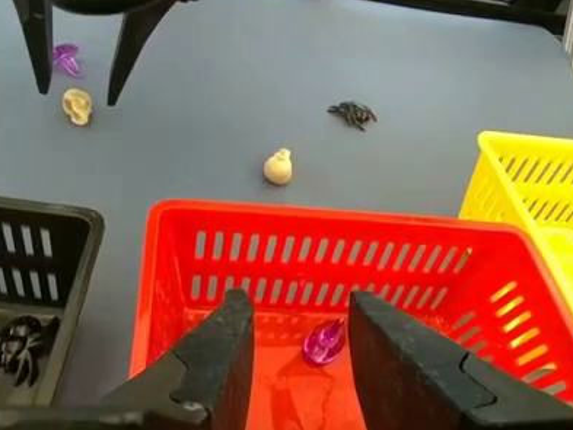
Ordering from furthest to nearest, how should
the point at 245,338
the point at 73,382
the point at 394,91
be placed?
1. the point at 394,91
2. the point at 73,382
3. the point at 245,338

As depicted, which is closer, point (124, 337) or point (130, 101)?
point (124, 337)

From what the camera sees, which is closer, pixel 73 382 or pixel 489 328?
pixel 73 382

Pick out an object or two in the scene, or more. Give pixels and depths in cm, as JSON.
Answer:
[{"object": "red slotted plastic tray", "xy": [473, 257], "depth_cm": 20.7}]

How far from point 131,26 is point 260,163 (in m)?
0.102

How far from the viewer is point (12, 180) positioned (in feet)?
0.767

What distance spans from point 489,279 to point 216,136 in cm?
17.1

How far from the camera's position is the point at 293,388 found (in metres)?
0.194

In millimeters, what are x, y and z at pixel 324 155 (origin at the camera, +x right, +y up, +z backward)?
(23, 37, -301)

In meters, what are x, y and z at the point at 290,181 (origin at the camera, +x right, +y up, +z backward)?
(0.002, 0.019, -0.279)

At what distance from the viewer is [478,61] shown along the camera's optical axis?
1.399 ft

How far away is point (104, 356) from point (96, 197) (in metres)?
0.089

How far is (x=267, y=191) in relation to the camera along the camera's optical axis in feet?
0.883

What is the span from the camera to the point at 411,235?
195mm

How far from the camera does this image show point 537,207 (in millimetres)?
280

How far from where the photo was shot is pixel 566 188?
27.4 centimetres

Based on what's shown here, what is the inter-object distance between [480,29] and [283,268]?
1.260 feet

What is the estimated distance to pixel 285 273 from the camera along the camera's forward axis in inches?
7.82
